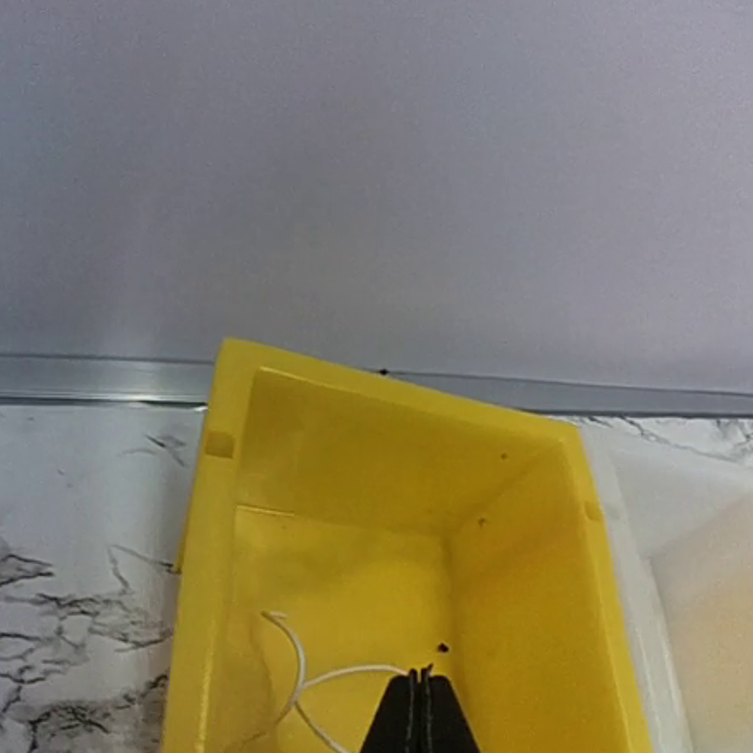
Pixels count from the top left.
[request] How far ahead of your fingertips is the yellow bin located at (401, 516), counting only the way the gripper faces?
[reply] ~0.114 metres
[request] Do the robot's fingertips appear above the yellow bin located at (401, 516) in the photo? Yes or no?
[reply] No
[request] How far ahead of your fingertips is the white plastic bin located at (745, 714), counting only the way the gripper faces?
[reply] ~0.063 metres
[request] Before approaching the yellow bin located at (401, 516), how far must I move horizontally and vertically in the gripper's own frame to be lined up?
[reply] Left 0.006 metres and down 0.042 metres
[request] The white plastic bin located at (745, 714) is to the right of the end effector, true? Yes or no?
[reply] Yes
